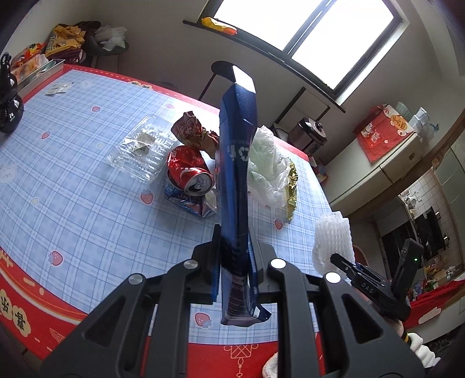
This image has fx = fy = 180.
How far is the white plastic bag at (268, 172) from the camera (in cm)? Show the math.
Physical span ≈ 14.2 cm
Endpoints: (267, 205), (271, 131)
Span in the image = sqrt((271 - 267)^2 + (205 - 131)^2) = 74 px
Depth = focal length * physical span / span in the image = 180 * 14.2 / 74 = 34.5 cm
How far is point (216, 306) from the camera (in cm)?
22.8
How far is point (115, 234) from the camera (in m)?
0.219
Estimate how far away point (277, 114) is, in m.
1.432
